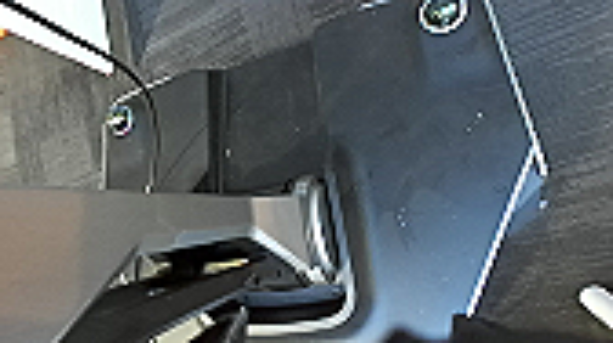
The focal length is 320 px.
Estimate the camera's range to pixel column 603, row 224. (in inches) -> Around 21.8 inches.
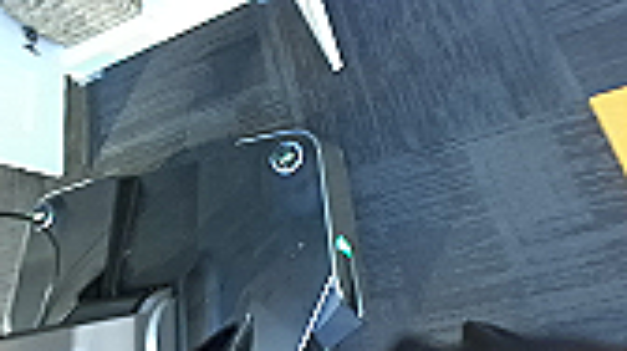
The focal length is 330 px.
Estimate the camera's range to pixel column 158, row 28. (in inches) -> Around 40.6 inches.
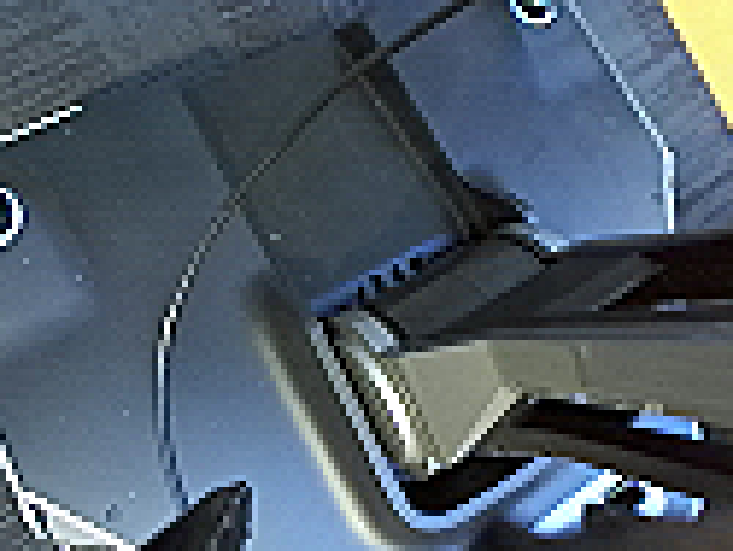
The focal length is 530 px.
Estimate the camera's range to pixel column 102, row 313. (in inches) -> Around 14.3 inches.
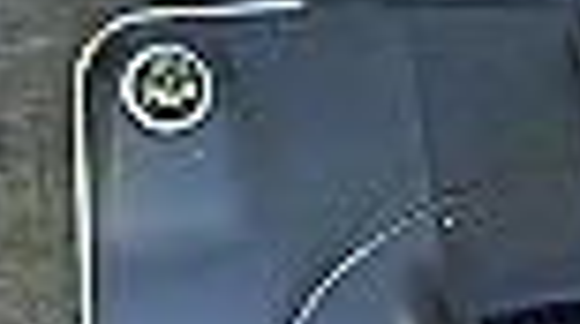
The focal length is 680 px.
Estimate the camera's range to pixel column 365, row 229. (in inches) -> Around 17.3 inches.
